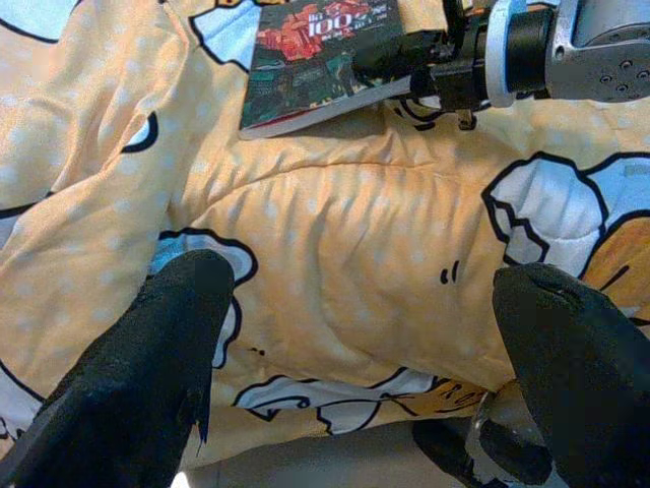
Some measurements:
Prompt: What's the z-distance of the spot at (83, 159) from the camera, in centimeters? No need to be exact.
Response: roughly 29 centimeters

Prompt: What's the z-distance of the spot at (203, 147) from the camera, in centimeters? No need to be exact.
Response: roughly 32 centimeters

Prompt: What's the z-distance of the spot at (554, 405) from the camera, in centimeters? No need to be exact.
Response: roughly 8 centimeters

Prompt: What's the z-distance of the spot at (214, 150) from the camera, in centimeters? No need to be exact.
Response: roughly 32 centimeters

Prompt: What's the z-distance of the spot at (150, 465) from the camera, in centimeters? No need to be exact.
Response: roughly 6 centimeters

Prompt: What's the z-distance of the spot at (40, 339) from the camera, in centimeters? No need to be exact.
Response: roughly 28 centimeters

